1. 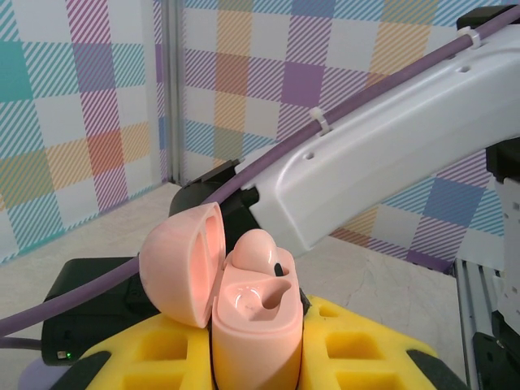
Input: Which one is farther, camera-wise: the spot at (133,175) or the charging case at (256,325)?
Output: the spot at (133,175)
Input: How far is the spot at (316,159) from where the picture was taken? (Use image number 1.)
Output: 17.1 centimetres
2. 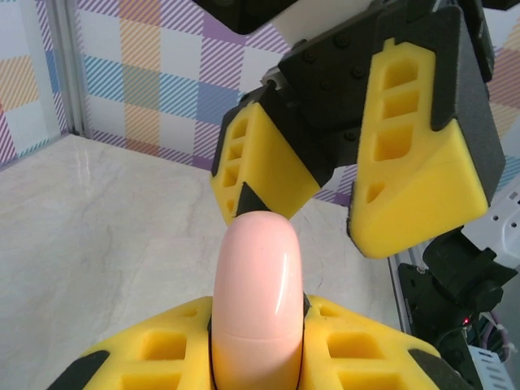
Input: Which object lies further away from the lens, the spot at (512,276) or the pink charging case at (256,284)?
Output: the spot at (512,276)
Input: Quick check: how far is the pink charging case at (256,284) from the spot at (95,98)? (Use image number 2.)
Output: 81.9 centimetres
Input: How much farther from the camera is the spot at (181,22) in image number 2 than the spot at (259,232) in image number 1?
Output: 53.0 centimetres
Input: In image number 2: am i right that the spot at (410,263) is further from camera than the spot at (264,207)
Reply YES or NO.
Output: YES
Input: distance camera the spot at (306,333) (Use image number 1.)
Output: 6.7 centimetres
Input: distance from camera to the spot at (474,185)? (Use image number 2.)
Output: 8.4 centimetres
